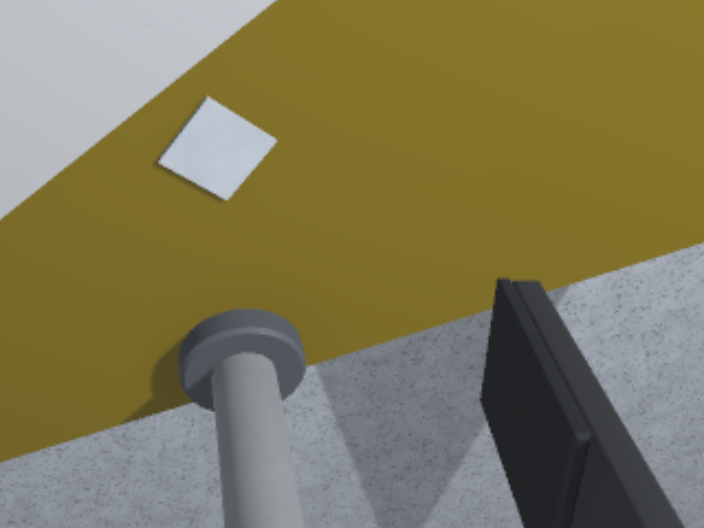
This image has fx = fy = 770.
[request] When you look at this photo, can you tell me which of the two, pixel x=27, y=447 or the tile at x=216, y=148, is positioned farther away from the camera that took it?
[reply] Pixel x=27, y=447
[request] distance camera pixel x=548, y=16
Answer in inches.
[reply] 17.3 in
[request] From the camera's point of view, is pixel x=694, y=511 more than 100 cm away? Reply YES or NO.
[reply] YES
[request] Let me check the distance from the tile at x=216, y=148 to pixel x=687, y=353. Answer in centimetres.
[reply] 181.3 cm
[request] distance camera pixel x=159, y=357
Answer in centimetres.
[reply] 54.2 cm
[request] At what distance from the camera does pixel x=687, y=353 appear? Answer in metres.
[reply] 1.986 m
